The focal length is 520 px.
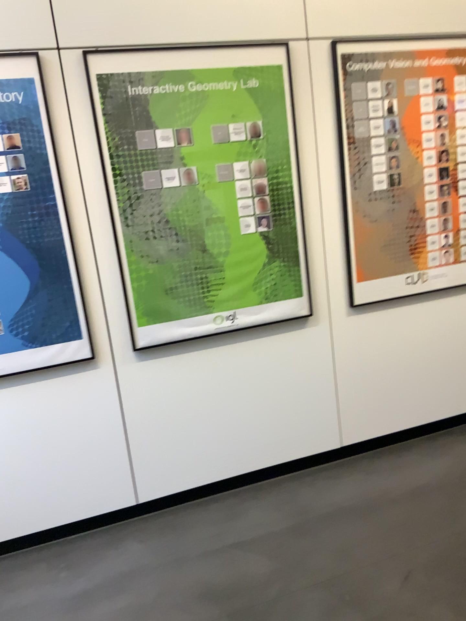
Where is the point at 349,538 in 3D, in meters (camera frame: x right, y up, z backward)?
(0.49, -0.99, -2.17)

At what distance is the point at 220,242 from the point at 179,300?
1.09 feet

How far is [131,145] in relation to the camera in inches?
87.9

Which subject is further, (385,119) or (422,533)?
(385,119)

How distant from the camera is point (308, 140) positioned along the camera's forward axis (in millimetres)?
2475

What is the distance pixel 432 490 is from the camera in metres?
2.42

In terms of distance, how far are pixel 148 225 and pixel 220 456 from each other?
1212mm

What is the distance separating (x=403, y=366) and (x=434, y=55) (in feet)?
5.28

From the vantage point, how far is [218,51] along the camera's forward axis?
2.27 m

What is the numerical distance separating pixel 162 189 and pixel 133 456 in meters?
1.27

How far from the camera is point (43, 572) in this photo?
2195mm

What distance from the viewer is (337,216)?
2.59m

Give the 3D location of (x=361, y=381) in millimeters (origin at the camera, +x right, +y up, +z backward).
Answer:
(704, -419, -2799)

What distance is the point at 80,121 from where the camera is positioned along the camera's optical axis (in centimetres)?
217

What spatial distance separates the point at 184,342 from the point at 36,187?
0.94 meters

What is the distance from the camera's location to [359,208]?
2.61 m

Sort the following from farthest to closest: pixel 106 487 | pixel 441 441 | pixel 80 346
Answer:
pixel 441 441 > pixel 106 487 > pixel 80 346

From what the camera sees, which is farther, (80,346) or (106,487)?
(106,487)

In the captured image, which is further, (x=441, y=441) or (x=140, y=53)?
(x=441, y=441)

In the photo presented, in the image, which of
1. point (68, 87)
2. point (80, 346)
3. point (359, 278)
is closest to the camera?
point (68, 87)

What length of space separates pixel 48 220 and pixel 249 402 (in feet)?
4.25

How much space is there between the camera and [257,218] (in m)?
2.44

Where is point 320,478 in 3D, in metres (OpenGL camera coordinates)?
(0.45, -0.89, -2.65)
